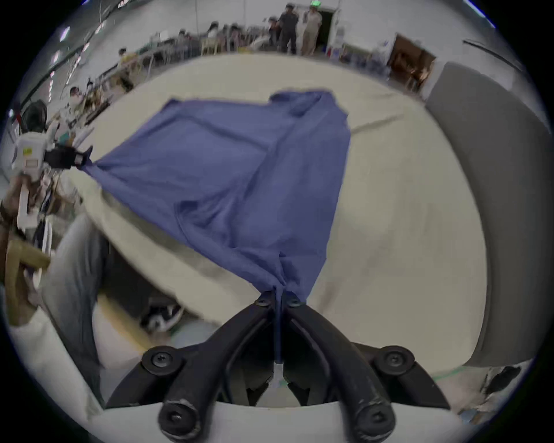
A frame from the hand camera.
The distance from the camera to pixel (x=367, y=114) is 38.7 centimeters.
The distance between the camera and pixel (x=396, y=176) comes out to 27.1 centimeters.
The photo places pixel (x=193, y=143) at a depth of 27.8 centimeters.
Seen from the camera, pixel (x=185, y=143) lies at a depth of 26.7 centimeters.
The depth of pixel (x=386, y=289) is 17.9 centimeters.
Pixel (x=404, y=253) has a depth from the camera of 20.0 centimeters.
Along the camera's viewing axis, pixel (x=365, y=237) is 21.1 centimeters out.
